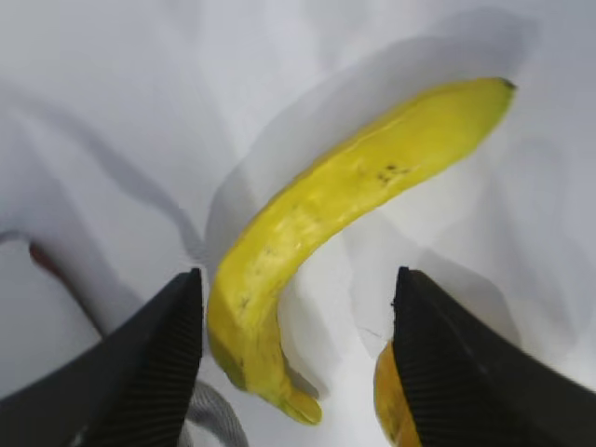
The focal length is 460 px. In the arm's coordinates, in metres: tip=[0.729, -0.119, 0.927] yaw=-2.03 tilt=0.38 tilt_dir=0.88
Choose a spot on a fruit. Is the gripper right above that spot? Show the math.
Fruit: pixel (387, 399)
Going straight down, the gripper lands at: (358, 210)
Error right in the image ≈ 0.020 m
Error up in the image ≈ -0.075 m
Image right, in the arm's axes = (cos(yaw), sin(yaw)) = (cos(-2.03), sin(-2.03)) = (-0.443, -0.896)
Image up, in the arm's axes = (-sin(yaw), cos(yaw)) = (0.896, -0.443)
Move = error right × image right + error up × image up = 0.020 × (-0.443, -0.896) + (-0.075) × (0.896, -0.443) = (-0.076, 0.015) m
Target = tip + move = (0.729, -0.119) + (-0.076, 0.015) = (0.653, -0.104) m
Distance to move = √((-0.076)² + 0.015²) = 0.077 m
Lined up (within 0.02 m)? 0.077 ≥ 0.02, so no
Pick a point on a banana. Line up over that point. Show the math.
Banana: pixel (345, 196)
Going straight down, the gripper lands at: (358, 210)
Error right in the image ≈ -0.005 m
Error up in the image ≈ 0.005 m
Image right, in the arm's axes = (cos(yaw), sin(yaw)) = (cos(-2.03), sin(-2.03)) = (-0.443, -0.896)
Image up, in the arm's axes = (-sin(yaw), cos(yaw)) = (0.896, -0.443)
Move = error right × image right + error up × image up = -0.005 × (-0.443, -0.896) + 0.005 × (0.896, -0.443) = (0.007, 0.002) m
Target = tip + move = (0.729, -0.119) + (0.007, 0.002) = (0.736, -0.117) m
Distance to move = √(0.007² + 0.002²) = 0.007 m
Lined up before the move (within 0.02 m)? 0.007 < 0.02, so yes
